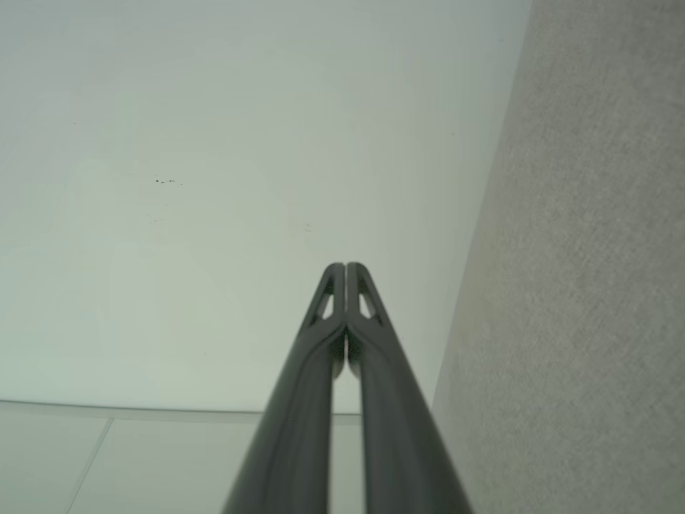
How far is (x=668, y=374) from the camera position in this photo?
0.483 ft

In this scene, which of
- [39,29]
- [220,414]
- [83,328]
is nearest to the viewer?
[39,29]

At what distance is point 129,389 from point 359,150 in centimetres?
93.1

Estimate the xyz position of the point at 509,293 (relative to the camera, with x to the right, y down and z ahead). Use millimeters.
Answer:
(142, 30, 295)

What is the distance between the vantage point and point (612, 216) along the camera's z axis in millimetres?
178

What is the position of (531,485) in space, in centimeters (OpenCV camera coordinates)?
(14.1, 17.0, 25.4)

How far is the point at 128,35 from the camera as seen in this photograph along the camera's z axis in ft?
1.58

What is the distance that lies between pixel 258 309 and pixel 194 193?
11.50 inches

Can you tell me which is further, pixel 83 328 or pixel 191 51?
pixel 83 328

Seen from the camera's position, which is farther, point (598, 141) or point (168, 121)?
point (168, 121)

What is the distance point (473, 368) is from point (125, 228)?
0.66m

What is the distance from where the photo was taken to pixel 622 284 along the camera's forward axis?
0.565 feet

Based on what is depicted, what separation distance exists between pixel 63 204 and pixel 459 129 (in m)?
0.72

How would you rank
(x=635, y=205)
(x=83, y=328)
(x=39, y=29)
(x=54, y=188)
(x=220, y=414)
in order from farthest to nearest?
1. (x=220, y=414)
2. (x=83, y=328)
3. (x=54, y=188)
4. (x=39, y=29)
5. (x=635, y=205)

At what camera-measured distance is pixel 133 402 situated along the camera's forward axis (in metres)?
1.01

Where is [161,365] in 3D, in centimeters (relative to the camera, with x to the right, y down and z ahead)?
(-47.4, 28.3, 90.4)

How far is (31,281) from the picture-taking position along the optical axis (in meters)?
0.75

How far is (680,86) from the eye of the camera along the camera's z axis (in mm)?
139

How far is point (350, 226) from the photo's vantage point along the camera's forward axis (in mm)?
648

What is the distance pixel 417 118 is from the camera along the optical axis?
533 mm

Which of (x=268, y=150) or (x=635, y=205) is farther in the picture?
(x=268, y=150)

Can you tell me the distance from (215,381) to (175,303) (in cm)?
28.5

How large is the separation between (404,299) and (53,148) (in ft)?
2.33
